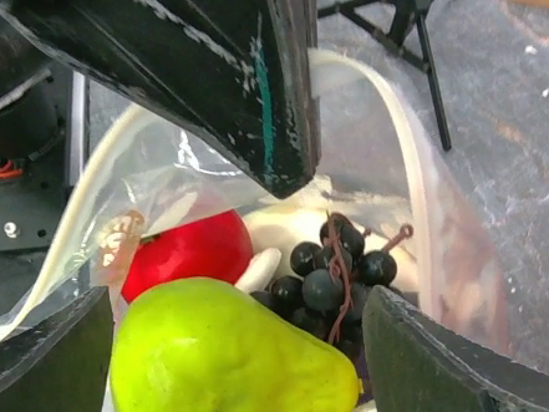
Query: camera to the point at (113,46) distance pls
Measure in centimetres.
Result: 12.3 cm
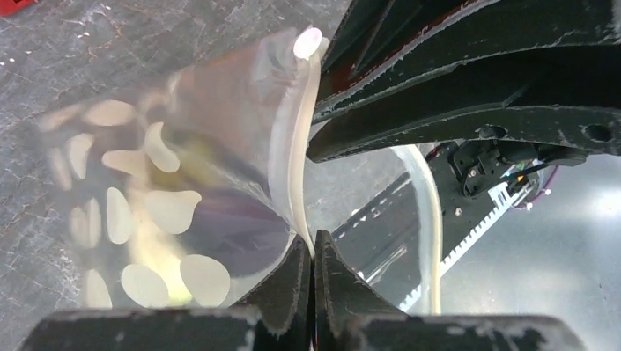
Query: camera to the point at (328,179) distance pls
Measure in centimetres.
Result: 42.3 cm
